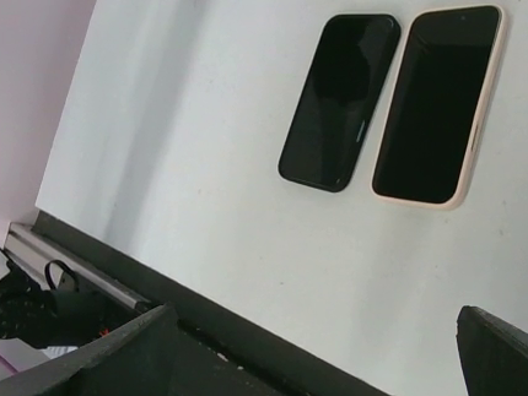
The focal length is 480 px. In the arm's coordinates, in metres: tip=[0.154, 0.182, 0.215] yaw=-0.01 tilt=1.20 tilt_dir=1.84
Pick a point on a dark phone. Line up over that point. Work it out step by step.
Dark phone: pixel (355, 52)
Spot straight below the gripper: (502, 343)
Offset right in the picture ≈ -0.091 m
Offset up in the picture ≈ 0.240 m
Picture right, in the arm's axes = (cos(yaw), sin(yaw)) = (cos(-0.01), sin(-0.01)) = (1.000, -0.010)
Picture up, in the arm's axes = (-sin(yaw), cos(yaw)) = (0.010, 1.000)
Move = offset right × picture right + offset up × picture up = -0.091 × (1.000, -0.010) + 0.240 × (0.010, 1.000) = (-0.089, 0.241) m
Goal = tip + move = (0.154, 0.182) + (-0.089, 0.241) = (0.065, 0.423) m
Length of the move = √((-0.089)² + 0.241²) = 0.257 m
Lined up before the move (within 0.02 m)? 0.257 ≥ 0.02, so no
